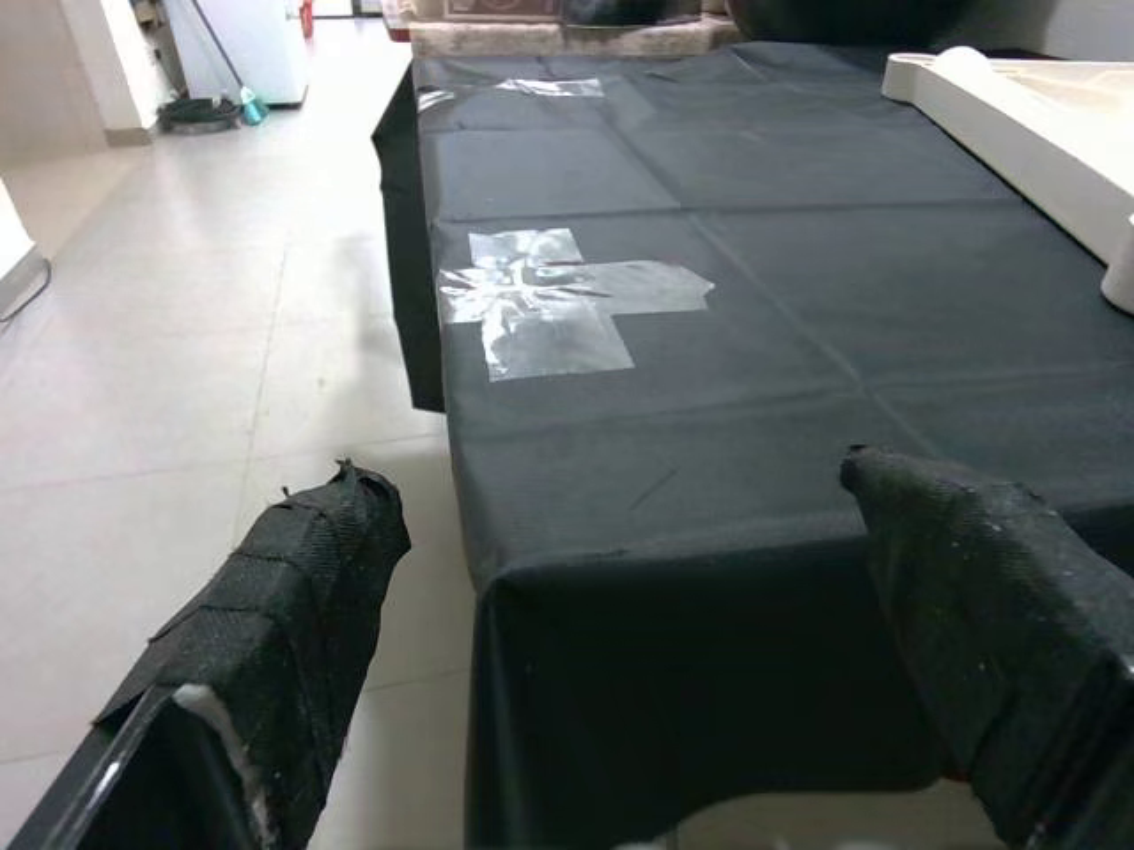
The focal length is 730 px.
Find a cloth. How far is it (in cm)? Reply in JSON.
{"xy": [1010, 618], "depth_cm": 6.9}
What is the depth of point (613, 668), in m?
0.196
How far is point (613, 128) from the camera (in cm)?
57.6
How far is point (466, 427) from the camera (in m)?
0.246
